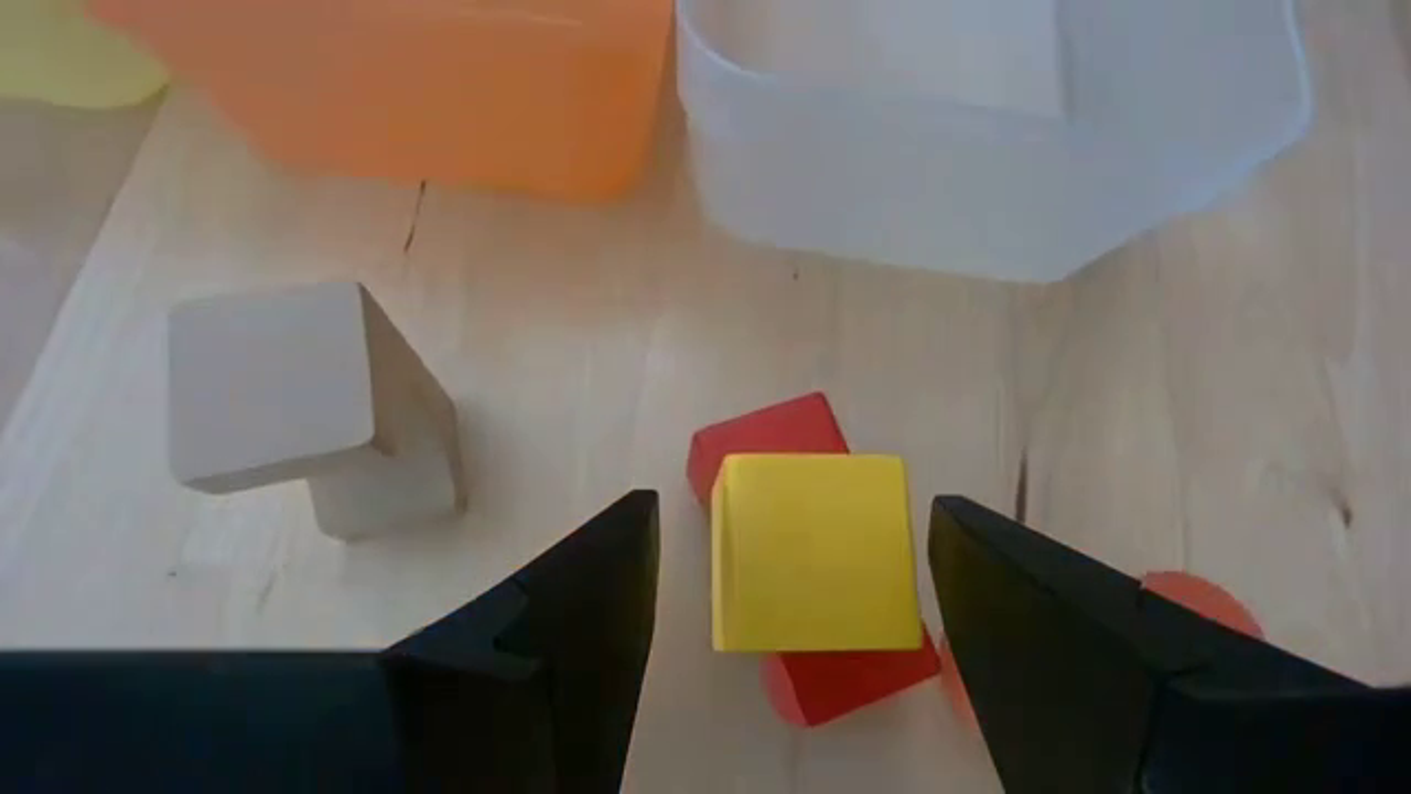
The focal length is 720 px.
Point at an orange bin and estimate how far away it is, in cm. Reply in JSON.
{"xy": [464, 91], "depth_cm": 15.1}
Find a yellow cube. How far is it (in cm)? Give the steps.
Location: (810, 519)
Edge pixels: (713, 553), (911, 553)
Apparent span = 911 - 713 = 198 px
True span ≈ 3.0 cm
Distance = focal length · true span / apparent span = 720 · 3.0 / 198 = 10.9 cm
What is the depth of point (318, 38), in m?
0.139
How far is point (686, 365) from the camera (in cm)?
18.1
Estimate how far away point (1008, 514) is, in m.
0.175
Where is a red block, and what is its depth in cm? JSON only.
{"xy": [790, 426], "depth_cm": 14.7}
